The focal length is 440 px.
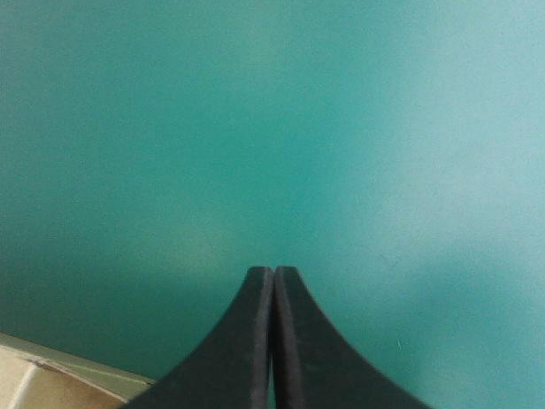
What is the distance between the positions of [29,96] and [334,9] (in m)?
0.309

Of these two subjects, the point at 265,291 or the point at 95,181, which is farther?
the point at 95,181

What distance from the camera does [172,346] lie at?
1.088 ft

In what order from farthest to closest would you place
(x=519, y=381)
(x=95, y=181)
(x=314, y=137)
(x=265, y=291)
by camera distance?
1. (x=95, y=181)
2. (x=314, y=137)
3. (x=519, y=381)
4. (x=265, y=291)

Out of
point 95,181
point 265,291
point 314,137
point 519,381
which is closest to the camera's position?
point 265,291

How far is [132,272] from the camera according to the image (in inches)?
13.97

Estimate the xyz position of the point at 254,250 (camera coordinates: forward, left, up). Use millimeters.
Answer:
(313, 13, -32)

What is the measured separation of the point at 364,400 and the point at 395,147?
23.2 cm

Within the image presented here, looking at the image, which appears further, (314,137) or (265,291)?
(314,137)

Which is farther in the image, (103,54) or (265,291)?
(103,54)

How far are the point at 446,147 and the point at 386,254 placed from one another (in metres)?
0.075

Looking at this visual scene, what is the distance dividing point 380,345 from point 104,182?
258 millimetres

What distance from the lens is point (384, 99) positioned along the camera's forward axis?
285 millimetres

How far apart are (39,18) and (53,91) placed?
0.085 m

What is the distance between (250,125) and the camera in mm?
325

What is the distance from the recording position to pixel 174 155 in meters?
0.351

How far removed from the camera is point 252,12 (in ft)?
1.094

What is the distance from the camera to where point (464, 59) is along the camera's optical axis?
0.267 metres

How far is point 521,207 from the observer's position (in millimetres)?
246

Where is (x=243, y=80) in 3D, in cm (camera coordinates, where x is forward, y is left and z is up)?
(33.1, 2.2, 9.5)

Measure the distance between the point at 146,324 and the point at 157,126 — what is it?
15.9 cm

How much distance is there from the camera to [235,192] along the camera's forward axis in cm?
32.4

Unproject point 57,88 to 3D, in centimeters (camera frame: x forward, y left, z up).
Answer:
(41.2, 20.5, 11.0)
